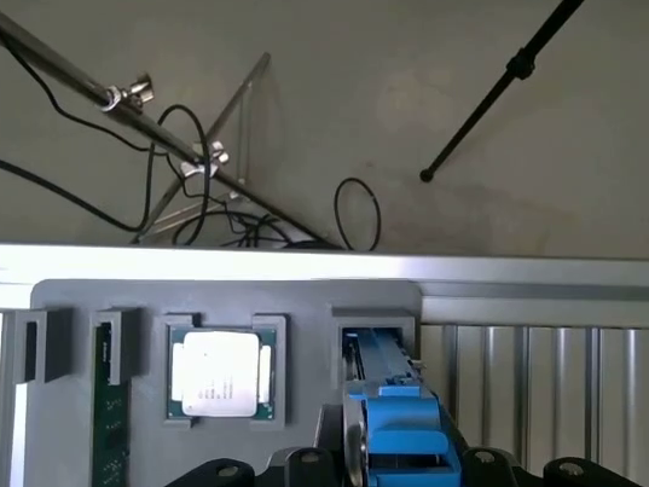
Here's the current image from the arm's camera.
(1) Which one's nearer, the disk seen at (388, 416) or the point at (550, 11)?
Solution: The disk seen at (388, 416)
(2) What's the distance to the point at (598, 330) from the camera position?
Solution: 25.7 centimeters
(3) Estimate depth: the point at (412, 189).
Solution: 111.2 centimeters
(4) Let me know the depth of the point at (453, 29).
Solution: 113.4 centimeters
